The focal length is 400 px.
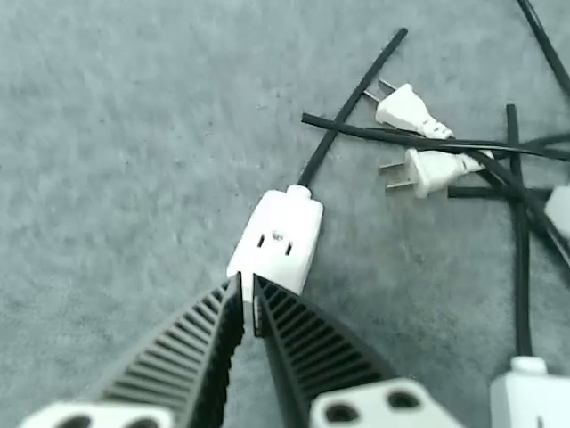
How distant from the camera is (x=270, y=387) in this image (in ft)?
0.52

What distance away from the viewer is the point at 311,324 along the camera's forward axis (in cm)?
9.9

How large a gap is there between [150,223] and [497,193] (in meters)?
0.17

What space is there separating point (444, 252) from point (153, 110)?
174 mm

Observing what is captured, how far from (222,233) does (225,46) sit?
0.13 metres

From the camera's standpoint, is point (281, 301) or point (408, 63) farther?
point (408, 63)

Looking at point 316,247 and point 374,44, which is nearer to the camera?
point 316,247

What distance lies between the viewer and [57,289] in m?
0.18

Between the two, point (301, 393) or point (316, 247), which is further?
point (316, 247)

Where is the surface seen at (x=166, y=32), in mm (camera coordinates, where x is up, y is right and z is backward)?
(119, -77, -263)

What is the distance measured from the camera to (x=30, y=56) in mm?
257

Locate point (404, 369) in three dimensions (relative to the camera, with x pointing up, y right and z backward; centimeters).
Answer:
(-6.1, 4.8, -16.1)

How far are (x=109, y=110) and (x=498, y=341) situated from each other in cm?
22.9

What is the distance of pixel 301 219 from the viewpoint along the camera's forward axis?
17.2 cm

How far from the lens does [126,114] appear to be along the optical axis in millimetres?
230

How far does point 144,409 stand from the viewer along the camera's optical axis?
70mm

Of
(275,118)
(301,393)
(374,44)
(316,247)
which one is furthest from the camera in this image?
(374,44)

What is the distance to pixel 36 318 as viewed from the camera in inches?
6.94

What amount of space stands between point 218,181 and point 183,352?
0.13 meters

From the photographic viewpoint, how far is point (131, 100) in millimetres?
236

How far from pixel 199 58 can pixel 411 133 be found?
13.7 centimetres

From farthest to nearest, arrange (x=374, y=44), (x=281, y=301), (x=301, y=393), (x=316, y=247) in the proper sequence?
(x=374, y=44)
(x=316, y=247)
(x=281, y=301)
(x=301, y=393)

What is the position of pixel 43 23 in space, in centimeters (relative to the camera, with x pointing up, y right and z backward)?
(13.0, -16.3, -27.2)
